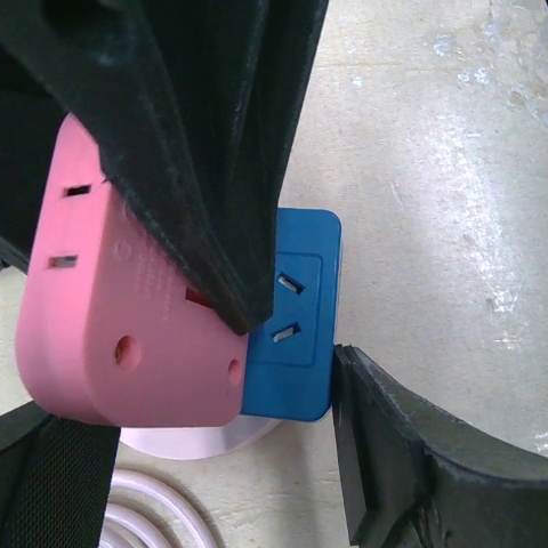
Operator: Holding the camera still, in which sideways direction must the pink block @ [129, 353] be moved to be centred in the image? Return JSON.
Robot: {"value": "right"}
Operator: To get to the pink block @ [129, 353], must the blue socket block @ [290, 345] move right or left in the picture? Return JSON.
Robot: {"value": "left"}
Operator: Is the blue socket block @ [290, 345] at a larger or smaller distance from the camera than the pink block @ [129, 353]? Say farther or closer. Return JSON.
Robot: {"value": "farther"}
